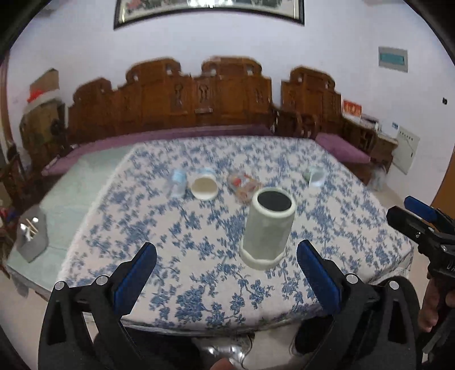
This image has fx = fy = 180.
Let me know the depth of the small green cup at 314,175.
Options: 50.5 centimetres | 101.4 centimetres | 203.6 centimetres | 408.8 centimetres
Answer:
50.5 centimetres
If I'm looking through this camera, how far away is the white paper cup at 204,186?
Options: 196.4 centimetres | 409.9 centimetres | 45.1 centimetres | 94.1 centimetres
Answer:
45.1 centimetres
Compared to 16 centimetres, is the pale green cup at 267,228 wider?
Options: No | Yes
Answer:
No
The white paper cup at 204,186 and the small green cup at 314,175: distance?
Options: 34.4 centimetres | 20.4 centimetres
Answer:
34.4 centimetres
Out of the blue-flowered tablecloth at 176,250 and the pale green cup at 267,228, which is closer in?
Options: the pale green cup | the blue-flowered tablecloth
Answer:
the pale green cup
